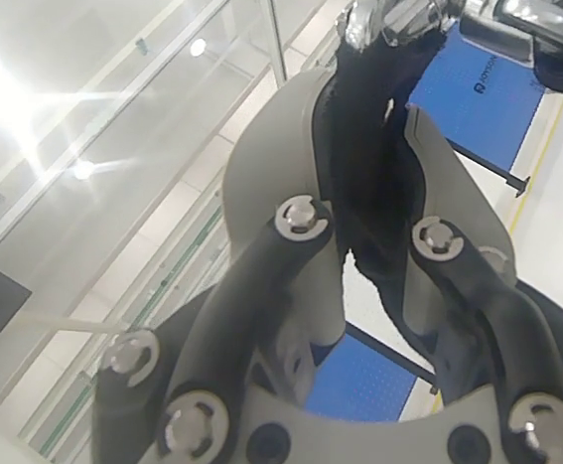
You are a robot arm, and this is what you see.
<question>Please give distance of the point at (58, 191) from the point at (319, 274). Measure in metres. Reply in plain English.</question>
<answer>I get 4.63 meters.</answer>
<question>What's the camera's distance to the point at (146, 404), in metres? Reply in plain English.</question>
<answer>Looks like 0.08 meters.</answer>
<question>How far off is the point at (523, 190) from the point at (351, 393), in metres? Reply in plain English.</question>
<answer>About 1.79 meters apart.</answer>
<question>How distant is the point at (146, 404) from the point at (553, 284), in metres? Reply in plain English.</question>
<answer>That's roughly 2.47 meters.</answer>
<question>The point at (319, 274) is how far from the camera, in metres? Reply in plain English.</question>
<answer>Somewhere near 0.09 meters.</answer>
